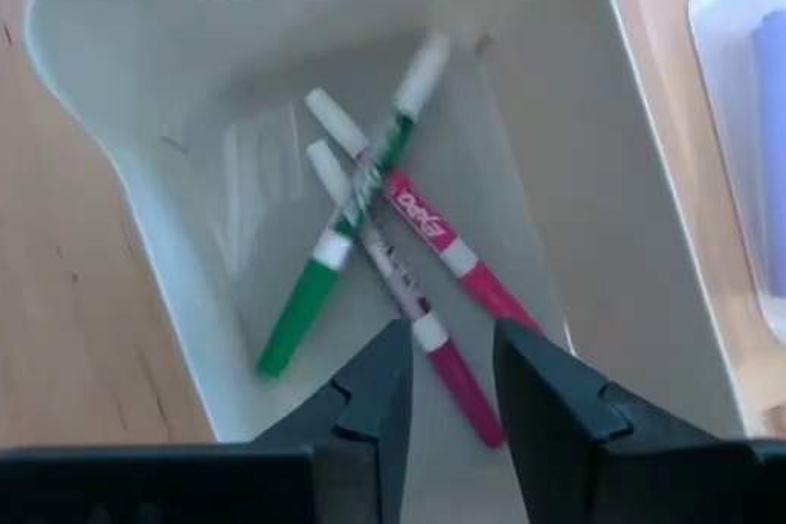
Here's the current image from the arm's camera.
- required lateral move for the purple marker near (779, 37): right
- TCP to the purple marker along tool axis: 12.3 cm
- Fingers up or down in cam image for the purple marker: up
